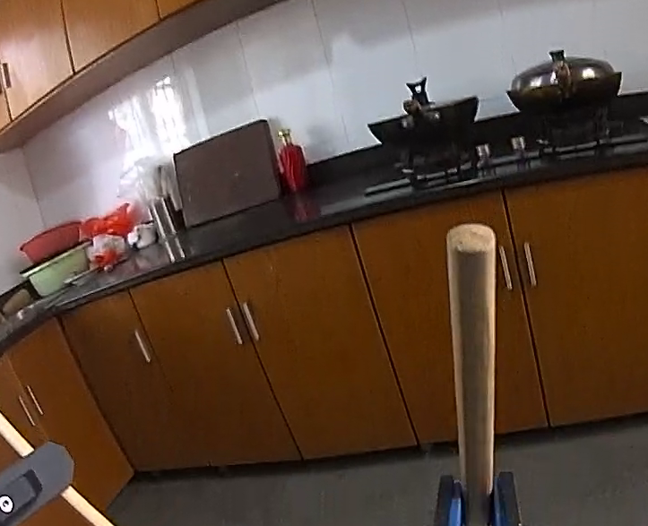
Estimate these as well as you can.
Judging from the image, how far is the surface at (580, 419) from the surface at (237, 117)? Give it in centimetres. Digits only.
Answer:
156
What is the direct line distance between the surface at (175, 452) and the surface at (94, 114)? Give it in centimetres. Digits only.
Answer:
144
Can you see whether the surface at (50, 195) or the surface at (580, 419) is farther from the camera?
Answer:
surface at (50, 195)
From this vantage point, how far off is the surface at (80, 200)? Give it in centimetres. Digits only.
Answer:
239
Which is nearer in depth, the surface at (94, 114) or the surface at (175, 452)?
Answer:
surface at (175, 452)
What depth would a depth sensor at the camera report for the surface at (237, 325)? Give it in centimetres. Digits only.
Answer:
156
I'd like the distance from the camera to the surface at (237, 117). Give it in centimetres. Digits only.
Answer:
201
